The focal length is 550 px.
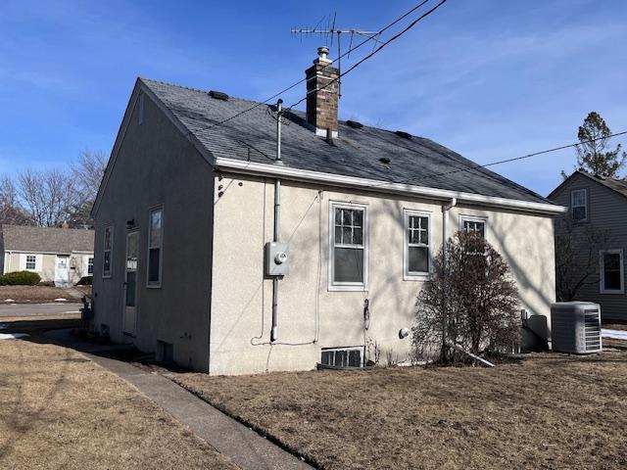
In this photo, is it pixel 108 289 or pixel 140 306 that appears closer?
pixel 140 306

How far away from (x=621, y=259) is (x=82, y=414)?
1939 centimetres

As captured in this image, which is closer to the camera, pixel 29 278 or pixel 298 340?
pixel 298 340

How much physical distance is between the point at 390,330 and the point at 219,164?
425 centimetres

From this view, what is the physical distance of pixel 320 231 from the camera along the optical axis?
30.0 ft

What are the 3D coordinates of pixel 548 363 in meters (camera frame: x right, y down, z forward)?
(4.14, 2.27, 9.67)

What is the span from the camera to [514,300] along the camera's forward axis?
395 inches

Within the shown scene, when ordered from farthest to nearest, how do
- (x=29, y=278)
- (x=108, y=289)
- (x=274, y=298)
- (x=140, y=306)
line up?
(x=29, y=278), (x=108, y=289), (x=140, y=306), (x=274, y=298)

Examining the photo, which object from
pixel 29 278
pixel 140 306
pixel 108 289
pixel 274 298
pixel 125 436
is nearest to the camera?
pixel 125 436

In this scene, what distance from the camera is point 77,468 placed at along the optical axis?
13.9 feet

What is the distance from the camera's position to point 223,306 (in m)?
8.07

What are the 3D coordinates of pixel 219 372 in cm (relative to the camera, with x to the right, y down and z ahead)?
(-136, 200, 797)

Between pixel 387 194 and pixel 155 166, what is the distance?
4545mm

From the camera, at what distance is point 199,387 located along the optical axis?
706 centimetres

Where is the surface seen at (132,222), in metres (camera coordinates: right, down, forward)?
(-3.84, -0.26, 11.64)

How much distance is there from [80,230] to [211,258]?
129 ft

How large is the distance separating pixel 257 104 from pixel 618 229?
579 inches

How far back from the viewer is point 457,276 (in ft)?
31.9

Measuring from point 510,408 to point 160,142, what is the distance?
770 centimetres

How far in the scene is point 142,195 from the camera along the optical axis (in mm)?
11359

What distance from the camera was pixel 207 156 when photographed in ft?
26.8

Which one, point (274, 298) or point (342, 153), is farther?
point (342, 153)

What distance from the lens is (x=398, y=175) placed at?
34.3ft
